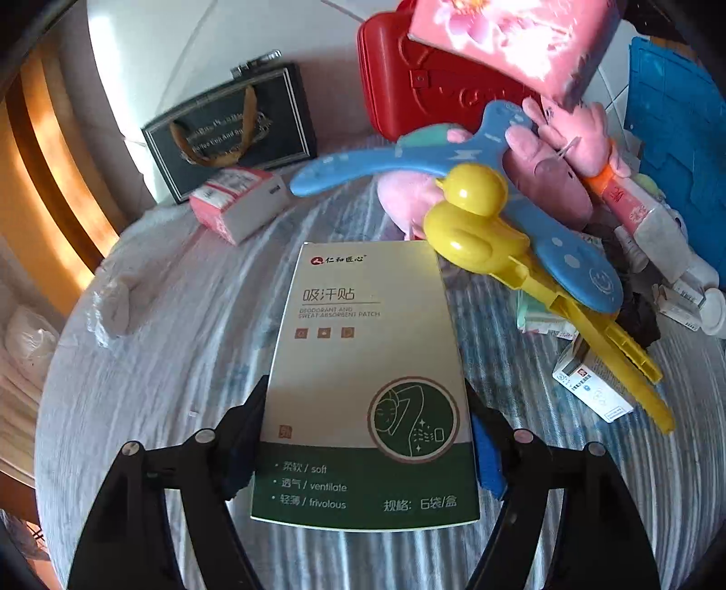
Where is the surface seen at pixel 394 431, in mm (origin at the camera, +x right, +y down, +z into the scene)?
(11, 42, 87)

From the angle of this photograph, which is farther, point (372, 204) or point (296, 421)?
point (372, 204)

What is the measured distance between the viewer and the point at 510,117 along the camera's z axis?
8.15 inches

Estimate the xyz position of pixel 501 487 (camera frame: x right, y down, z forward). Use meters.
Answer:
(0.038, 0.049, 0.057)

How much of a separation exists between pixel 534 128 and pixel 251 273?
0.329 meters

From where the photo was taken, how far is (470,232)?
0.410ft

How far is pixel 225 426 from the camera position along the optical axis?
0.076 m

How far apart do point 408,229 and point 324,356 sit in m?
0.138

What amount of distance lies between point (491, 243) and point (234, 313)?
20.7 cm

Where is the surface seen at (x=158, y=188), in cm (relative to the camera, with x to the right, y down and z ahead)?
(-47.0, -27.4, 47.6)

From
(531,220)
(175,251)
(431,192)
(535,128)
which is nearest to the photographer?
(531,220)

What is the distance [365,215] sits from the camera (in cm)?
28.4

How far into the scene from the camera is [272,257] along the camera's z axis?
10.29 inches

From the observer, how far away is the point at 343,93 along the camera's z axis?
1.355 ft

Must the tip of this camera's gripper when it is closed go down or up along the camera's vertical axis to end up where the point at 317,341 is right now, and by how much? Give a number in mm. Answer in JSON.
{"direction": "up", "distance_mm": 20}

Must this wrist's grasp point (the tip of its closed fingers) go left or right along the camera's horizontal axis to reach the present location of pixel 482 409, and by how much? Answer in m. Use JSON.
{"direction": "right", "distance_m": 0.044}

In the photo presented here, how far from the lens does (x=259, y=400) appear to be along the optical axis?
0.093m

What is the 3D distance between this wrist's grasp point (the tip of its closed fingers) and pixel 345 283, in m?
0.047

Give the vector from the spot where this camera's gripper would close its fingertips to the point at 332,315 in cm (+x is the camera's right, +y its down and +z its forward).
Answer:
(-1.2, -3.1, -0.9)

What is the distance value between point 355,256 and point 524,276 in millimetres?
89

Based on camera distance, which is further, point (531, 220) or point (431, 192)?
point (431, 192)

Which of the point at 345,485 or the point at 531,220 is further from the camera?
the point at 531,220

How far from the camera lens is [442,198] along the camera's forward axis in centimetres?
17.7

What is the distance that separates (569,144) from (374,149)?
0.652 ft

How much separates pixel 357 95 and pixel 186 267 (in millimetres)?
430

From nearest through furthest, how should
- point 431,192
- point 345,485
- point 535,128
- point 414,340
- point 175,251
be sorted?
point 345,485
point 414,340
point 431,192
point 535,128
point 175,251

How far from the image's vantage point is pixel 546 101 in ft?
0.603
